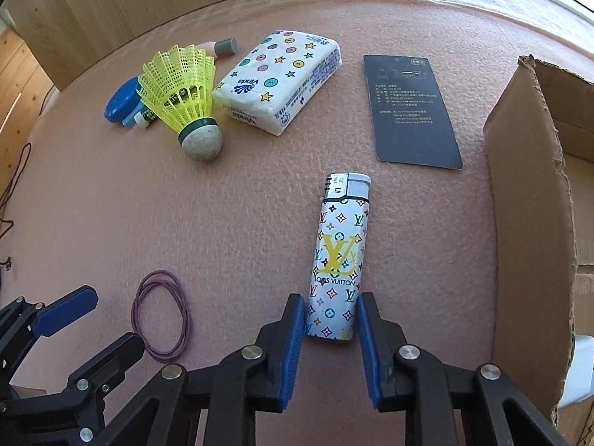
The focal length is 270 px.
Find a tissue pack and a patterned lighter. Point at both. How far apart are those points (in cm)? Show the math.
Tissue pack: pixel (279, 79), depth ≈ 13.3 cm
Patterned lighter: pixel (340, 253), depth ≈ 12.0 cm
Gap in the image plane ≈ 10.2 cm
Depth gap = 13.3 − 12.0 = 1.3 cm
Distance = √(gap in the image plane² + depth gap²) = √(10.2² + 1.3²) = 10.3 cm
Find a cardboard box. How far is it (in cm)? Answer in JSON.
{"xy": [533, 209], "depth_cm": 8.5}
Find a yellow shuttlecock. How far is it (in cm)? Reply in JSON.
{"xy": [183, 98], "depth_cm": 13.4}
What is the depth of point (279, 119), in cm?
13.9
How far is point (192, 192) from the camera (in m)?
0.15
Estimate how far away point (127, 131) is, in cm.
18.1
